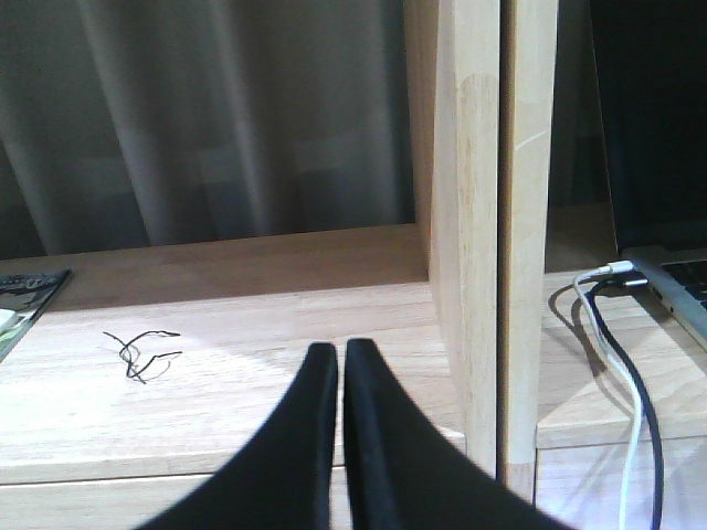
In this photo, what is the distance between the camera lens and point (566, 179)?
0.583 m

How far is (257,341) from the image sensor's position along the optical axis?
0.419m

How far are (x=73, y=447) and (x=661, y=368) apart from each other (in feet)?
1.203

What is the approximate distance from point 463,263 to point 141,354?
0.273 m

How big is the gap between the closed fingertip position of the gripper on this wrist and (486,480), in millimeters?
56

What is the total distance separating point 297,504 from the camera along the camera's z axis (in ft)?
0.205

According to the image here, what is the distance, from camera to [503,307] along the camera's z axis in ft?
0.928

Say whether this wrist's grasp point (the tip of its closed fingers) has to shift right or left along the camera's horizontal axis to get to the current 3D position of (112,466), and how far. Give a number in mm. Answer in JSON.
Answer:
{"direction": "left", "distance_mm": 138}

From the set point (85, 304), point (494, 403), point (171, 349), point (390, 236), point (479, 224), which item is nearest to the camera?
point (479, 224)

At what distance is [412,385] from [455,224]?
13.2cm

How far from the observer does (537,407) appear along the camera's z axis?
1.013 feet

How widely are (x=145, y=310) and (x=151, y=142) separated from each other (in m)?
0.218

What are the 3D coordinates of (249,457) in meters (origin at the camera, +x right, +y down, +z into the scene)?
(-0.012, 0.029, 0.075)

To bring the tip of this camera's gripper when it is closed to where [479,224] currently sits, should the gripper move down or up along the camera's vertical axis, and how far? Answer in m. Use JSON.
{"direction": "up", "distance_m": 0.038}

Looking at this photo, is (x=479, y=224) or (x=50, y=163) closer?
(x=479, y=224)

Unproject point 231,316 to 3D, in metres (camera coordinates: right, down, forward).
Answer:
(-0.091, 0.062, 0.456)

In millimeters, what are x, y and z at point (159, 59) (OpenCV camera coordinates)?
(-194, -196, 591)

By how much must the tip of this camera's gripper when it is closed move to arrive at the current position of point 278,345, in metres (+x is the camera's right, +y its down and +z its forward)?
(-0.047, 0.047, 0.291)

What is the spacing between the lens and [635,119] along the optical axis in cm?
45.2

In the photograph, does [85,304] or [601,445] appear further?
[85,304]

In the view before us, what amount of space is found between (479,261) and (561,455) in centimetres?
14.4

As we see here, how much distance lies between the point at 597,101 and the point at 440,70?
0.252 meters

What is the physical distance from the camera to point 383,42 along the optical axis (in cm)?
58.1

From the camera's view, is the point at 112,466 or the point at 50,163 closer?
the point at 112,466

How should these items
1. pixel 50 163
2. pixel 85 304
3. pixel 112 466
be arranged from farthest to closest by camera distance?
pixel 50 163 → pixel 85 304 → pixel 112 466

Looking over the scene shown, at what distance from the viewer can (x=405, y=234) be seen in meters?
0.567

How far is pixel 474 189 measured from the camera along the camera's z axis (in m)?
0.248
